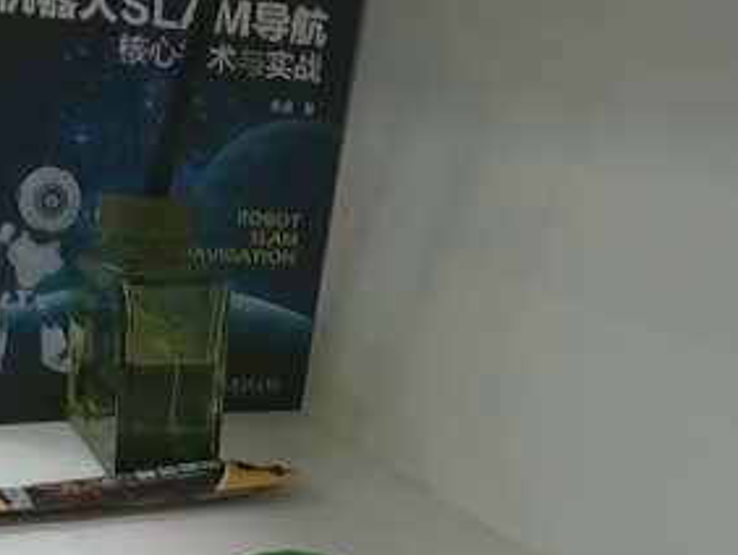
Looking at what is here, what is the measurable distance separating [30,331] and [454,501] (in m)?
0.210

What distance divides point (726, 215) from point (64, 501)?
0.248 meters

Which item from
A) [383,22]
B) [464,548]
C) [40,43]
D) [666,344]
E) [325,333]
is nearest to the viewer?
[666,344]

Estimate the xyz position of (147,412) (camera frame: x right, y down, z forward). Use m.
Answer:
(-0.091, 0.055, 0.411)

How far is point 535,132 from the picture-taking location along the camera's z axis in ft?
1.310

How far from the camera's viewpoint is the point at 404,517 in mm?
421

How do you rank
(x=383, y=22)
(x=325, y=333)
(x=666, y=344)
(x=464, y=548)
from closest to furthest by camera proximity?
(x=666, y=344) < (x=464, y=548) < (x=383, y=22) < (x=325, y=333)

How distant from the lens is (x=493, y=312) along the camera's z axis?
418 millimetres

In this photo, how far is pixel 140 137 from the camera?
0.471 metres

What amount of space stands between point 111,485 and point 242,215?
16.3cm

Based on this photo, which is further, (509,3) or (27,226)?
(27,226)

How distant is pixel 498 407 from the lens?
1.356ft

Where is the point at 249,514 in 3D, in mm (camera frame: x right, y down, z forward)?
(-48, 95, 401)

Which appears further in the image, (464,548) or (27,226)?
(27,226)

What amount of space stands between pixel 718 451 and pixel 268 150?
0.259m

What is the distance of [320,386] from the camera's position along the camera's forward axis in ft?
1.735

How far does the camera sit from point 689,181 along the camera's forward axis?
339 millimetres

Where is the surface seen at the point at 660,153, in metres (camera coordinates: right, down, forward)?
(0.093, -0.039, 0.349)

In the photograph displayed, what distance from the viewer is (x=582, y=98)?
0.379m

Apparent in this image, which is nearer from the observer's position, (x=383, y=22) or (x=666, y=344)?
(x=666, y=344)

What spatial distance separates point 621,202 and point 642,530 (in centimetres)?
11.1

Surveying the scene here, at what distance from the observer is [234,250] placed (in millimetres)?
505

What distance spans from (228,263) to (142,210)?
0.301 feet
